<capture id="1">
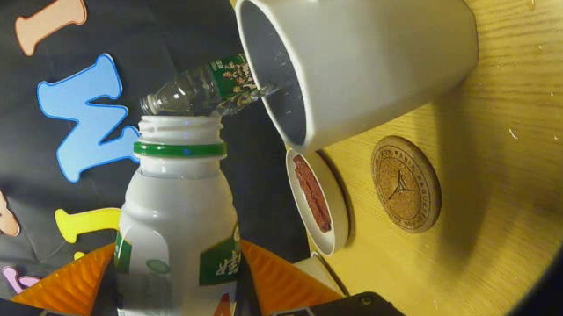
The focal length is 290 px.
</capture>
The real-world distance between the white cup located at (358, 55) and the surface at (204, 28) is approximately 0.743 m.
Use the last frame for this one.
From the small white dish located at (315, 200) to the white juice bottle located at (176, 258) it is 0.337 m.
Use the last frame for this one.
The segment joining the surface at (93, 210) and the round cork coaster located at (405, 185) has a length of 0.842 m.
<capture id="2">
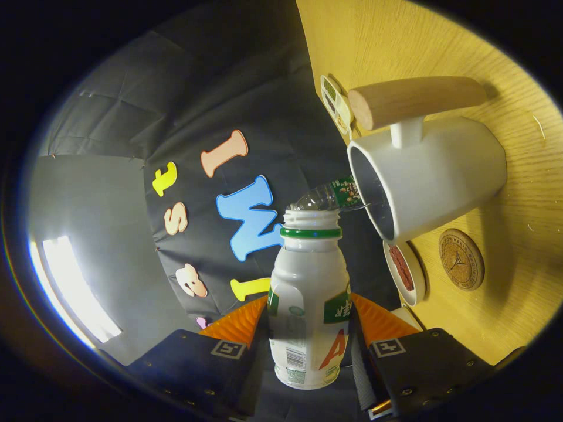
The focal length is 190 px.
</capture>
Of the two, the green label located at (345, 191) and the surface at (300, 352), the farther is the green label located at (345, 191).
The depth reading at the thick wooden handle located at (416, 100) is 0.044 m.
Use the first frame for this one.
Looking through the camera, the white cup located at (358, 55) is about 0.085 m away.
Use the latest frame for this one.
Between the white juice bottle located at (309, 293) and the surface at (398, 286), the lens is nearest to the white juice bottle located at (309, 293).
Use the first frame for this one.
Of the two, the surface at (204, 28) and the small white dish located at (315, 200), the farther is the surface at (204, 28).
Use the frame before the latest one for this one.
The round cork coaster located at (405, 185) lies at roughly 0.201 m from the camera.
